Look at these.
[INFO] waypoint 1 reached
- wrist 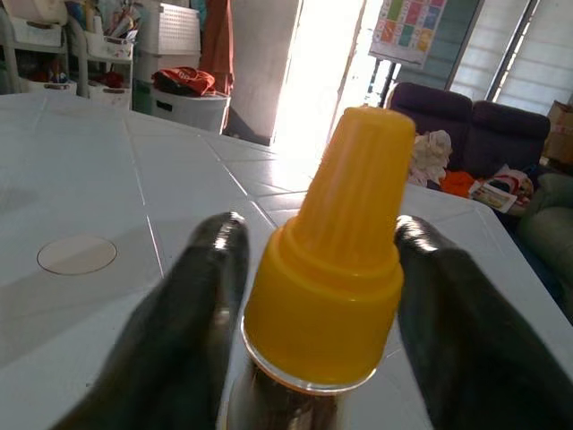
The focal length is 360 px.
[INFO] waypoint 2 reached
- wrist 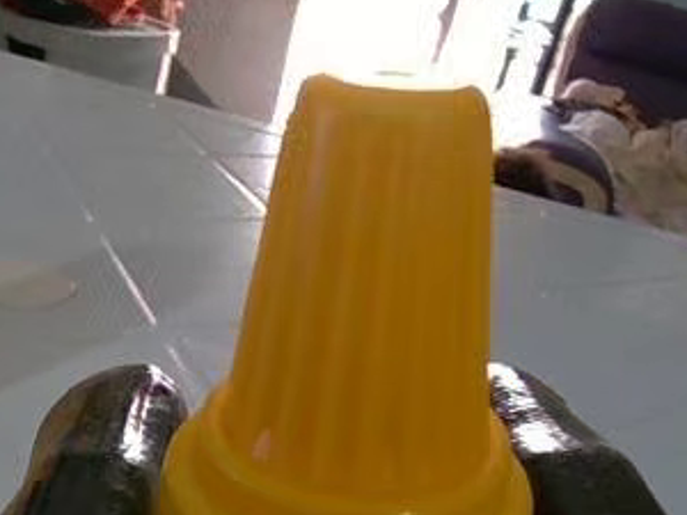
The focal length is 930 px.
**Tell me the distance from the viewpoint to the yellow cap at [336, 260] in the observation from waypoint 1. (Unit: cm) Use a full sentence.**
Along the camera's viewing axis, the yellow cap at [336, 260] in the observation from waypoint 1 is 6.5 centimeters out.

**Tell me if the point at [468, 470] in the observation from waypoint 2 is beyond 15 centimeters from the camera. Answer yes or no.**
no

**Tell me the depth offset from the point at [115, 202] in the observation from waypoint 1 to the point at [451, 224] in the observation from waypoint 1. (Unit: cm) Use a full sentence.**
The point at [451, 224] in the observation from waypoint 1 is farther from the camera than the point at [115, 202] in the observation from waypoint 1 by 12.8 centimeters.

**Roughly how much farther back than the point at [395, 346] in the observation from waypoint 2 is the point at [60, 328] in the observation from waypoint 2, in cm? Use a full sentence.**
Seen from the camera, the point at [60, 328] in the observation from waypoint 2 lies further off than the point at [395, 346] in the observation from waypoint 2 by about 28.0 centimeters.

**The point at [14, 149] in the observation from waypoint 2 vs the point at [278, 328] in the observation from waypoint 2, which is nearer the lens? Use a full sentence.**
For the point at [14, 149] in the observation from waypoint 2 versus the point at [278, 328] in the observation from waypoint 2, closer to the camera is the point at [278, 328] in the observation from waypoint 2.

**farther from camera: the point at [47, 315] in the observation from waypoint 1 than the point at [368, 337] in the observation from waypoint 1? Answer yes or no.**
yes

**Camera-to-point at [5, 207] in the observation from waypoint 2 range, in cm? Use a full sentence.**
As far as I can tell, the point at [5, 207] in the observation from waypoint 2 is 44.3 centimeters from the camera.

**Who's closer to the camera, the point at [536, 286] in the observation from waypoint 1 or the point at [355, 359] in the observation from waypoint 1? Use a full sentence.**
Of the point at [536, 286] in the observation from waypoint 1 and the point at [355, 359] in the observation from waypoint 1, the lower depth value goes to the point at [355, 359] in the observation from waypoint 1.

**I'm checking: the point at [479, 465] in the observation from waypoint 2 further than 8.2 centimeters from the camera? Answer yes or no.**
no

